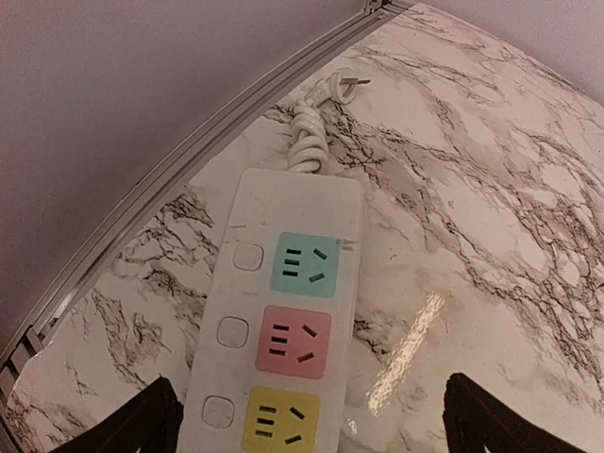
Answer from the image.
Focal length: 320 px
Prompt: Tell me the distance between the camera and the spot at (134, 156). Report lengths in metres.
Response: The spot at (134, 156) sits about 0.254 metres away.

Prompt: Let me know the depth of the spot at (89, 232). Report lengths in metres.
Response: Looks like 0.243 metres.

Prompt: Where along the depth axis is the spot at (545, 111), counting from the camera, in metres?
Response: Its depth is about 0.287 metres.

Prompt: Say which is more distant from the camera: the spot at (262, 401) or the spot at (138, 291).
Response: The spot at (138, 291) is further away.

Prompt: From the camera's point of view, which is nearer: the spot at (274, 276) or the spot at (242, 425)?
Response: The spot at (242, 425) is nearer the lens.

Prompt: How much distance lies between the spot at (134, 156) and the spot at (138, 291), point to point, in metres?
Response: Estimated: 0.132 metres.

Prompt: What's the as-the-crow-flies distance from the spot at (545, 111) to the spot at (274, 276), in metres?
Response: Approximately 0.362 metres.

